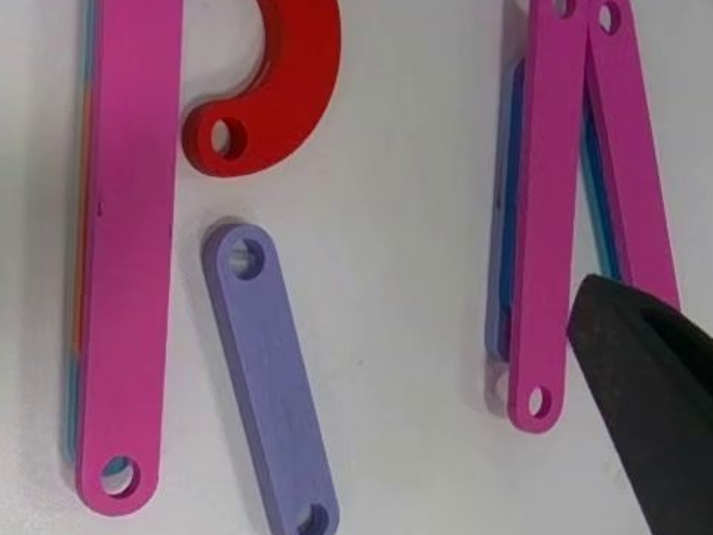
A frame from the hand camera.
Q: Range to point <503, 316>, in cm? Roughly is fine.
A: About 29 centimetres
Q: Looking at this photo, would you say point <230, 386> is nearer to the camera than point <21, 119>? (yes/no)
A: No
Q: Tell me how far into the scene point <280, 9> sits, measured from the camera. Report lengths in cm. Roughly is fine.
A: About 24 centimetres
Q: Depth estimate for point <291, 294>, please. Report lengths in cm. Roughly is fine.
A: About 25 centimetres
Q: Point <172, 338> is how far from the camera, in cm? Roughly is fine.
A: About 23 centimetres
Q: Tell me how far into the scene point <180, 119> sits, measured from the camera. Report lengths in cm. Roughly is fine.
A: About 23 centimetres
